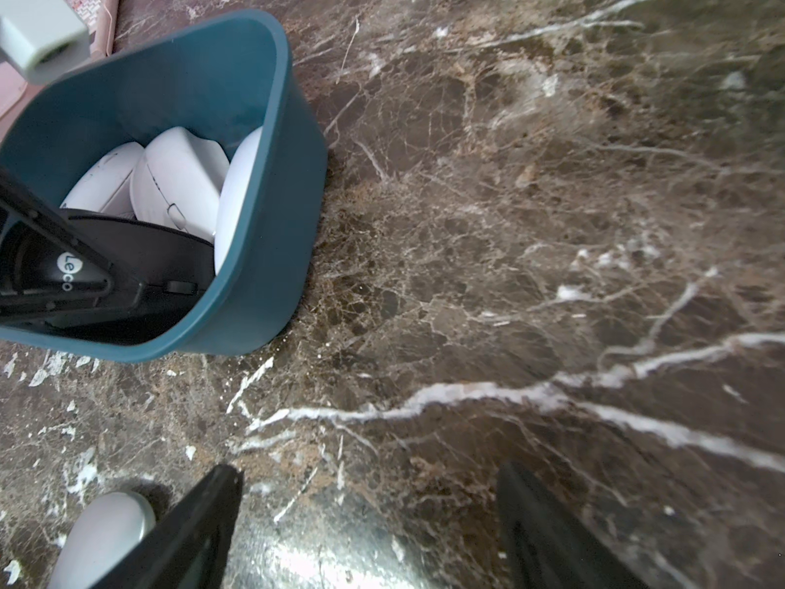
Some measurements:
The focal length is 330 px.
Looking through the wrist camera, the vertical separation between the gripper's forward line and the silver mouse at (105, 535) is 87 mm down.
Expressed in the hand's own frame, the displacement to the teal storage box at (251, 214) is 42 mm left, 58 mm up and 59 mm forward.
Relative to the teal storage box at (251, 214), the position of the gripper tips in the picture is lower.
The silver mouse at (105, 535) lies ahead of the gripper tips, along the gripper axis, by 34 mm.
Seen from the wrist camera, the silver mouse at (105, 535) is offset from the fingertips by 130 mm left.
